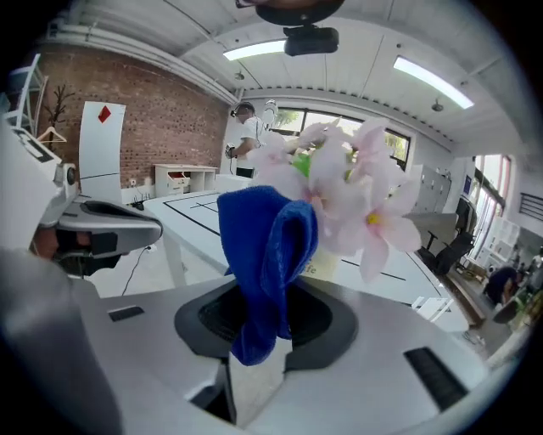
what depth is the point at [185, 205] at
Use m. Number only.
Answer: 0.3
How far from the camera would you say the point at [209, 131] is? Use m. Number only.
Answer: 2.7
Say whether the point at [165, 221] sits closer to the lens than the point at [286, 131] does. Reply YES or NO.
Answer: YES
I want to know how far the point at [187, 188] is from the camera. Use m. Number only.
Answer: 2.6
